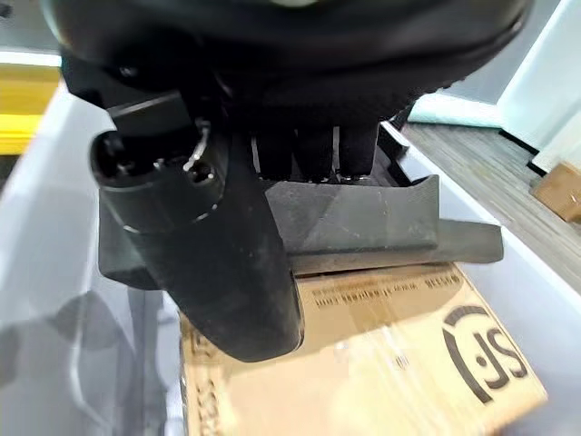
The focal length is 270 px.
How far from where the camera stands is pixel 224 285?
70 mm

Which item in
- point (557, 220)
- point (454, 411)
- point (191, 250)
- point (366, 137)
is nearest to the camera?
point (191, 250)

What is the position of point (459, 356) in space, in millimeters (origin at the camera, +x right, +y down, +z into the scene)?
(119, 92, 189)

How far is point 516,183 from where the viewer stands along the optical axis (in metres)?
1.49

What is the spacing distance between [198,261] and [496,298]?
0.28 m

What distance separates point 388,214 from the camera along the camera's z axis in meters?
0.14

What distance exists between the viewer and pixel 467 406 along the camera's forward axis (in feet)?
0.55

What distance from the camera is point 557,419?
18.8 cm

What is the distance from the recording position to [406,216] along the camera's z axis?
0.464ft

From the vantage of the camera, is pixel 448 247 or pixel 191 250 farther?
pixel 448 247

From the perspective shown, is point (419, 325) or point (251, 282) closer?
point (251, 282)

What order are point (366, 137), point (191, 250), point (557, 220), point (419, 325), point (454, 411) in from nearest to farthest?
1. point (191, 250)
2. point (366, 137)
3. point (454, 411)
4. point (419, 325)
5. point (557, 220)

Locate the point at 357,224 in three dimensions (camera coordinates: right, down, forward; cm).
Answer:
(3.3, 0.0, 13.1)

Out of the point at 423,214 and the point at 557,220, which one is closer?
the point at 423,214

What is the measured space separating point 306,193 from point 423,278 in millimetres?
161

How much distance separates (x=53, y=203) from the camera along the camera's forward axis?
0.683ft

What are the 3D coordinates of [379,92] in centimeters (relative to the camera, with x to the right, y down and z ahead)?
(1.9, -2.8, 5.7)

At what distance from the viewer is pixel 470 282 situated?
0.24 metres

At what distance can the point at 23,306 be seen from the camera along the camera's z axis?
15.6cm

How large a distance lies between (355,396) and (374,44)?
0.17 meters

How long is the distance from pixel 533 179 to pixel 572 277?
0.85 metres

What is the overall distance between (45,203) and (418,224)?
0.839 ft

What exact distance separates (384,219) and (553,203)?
1.73 meters
